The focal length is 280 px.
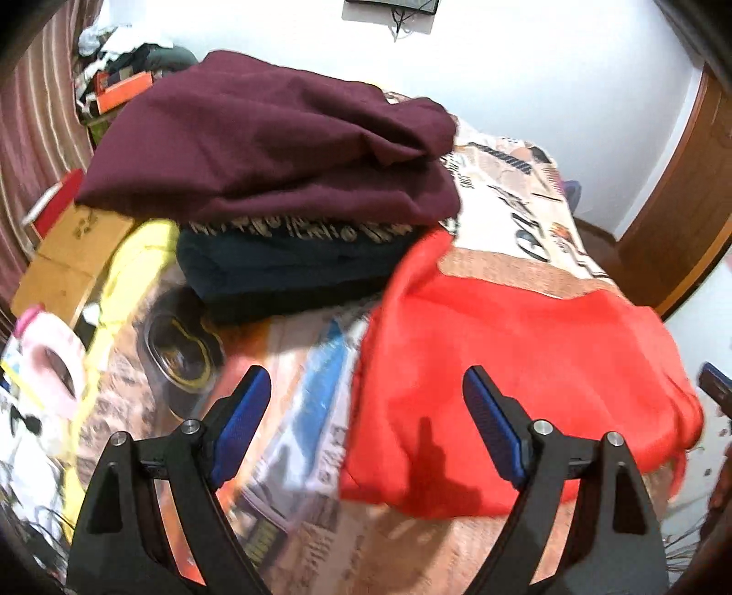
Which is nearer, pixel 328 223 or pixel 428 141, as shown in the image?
pixel 428 141

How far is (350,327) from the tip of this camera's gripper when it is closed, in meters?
0.172

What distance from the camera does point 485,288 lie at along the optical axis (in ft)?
0.935

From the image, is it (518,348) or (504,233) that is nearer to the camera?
(518,348)

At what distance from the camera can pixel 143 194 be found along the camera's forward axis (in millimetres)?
113

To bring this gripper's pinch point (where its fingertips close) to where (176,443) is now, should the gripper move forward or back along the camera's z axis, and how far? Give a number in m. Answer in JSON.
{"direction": "back", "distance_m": 0.071}

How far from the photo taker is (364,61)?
0.976m

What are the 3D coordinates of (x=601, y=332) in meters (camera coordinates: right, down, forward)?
(0.256, 0.039, 0.222)

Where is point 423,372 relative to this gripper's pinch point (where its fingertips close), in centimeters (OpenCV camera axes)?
(4.0, 1.7, 5.3)

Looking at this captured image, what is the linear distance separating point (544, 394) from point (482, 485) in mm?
86

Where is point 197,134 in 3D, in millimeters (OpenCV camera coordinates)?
(-95, -92, 120)

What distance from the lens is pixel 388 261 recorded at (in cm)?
27.2

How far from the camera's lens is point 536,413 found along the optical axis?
0.162 meters

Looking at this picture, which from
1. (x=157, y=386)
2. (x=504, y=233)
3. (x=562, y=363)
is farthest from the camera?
(x=504, y=233)

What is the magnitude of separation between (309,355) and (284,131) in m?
0.216

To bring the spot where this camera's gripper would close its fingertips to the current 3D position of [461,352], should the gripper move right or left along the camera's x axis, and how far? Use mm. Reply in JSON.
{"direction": "right", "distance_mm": 70}

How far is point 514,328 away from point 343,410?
0.558ft

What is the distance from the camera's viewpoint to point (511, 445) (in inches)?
2.57

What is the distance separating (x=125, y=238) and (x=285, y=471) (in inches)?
13.88

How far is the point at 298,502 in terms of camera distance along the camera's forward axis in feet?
0.613

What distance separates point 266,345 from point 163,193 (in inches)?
8.01

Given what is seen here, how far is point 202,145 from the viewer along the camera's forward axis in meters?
0.122

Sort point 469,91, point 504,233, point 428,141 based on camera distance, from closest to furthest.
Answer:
point 428,141 < point 504,233 < point 469,91

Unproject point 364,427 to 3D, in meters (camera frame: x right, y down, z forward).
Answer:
(0.000, 0.082, 0.162)

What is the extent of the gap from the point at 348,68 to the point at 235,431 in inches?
57.28

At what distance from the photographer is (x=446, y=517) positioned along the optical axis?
132 mm

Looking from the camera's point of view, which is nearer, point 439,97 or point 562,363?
point 562,363
